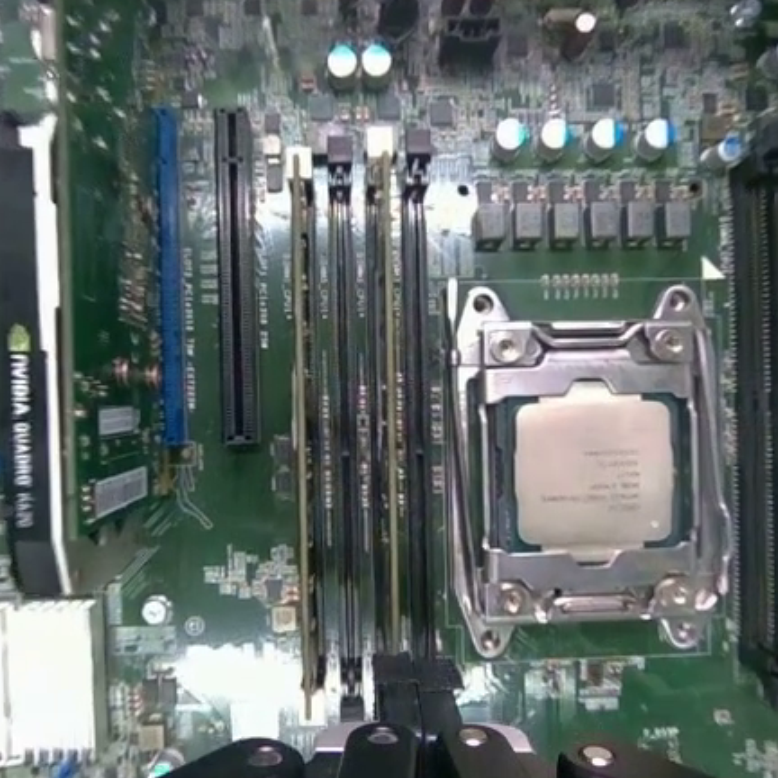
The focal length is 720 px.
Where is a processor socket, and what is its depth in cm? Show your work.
Pixel: (588, 465)
Edge pixels: (449, 469), (721, 469)
Size in pixels = 721 − 449 = 272 px
Actual size ≈ 7.6 cm
Depth = focal length × actual size ÷ size in pixels = 720 × 7.6 ÷ 272 = 20.1 cm
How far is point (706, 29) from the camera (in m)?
0.201
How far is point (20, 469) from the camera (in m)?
0.128
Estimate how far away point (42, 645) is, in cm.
18.9
